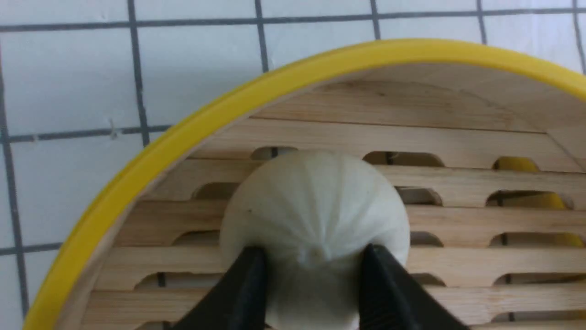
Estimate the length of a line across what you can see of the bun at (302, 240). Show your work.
Physical size ≈ 5.5 cm
Endpoints: (219, 240), (409, 240)
Size in pixels = 409 - 219 = 190 px
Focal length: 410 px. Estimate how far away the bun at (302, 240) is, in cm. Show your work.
Depth = focal length * physical size / size in pixels = 410 * 5.5 / 190 = 11.9 cm
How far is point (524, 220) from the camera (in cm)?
16.4
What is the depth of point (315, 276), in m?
0.107
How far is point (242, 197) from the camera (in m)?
0.118
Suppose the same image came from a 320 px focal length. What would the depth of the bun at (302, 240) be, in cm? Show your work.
Depth = focal length * physical size / size in pixels = 320 * 5.5 / 190 = 9.3 cm
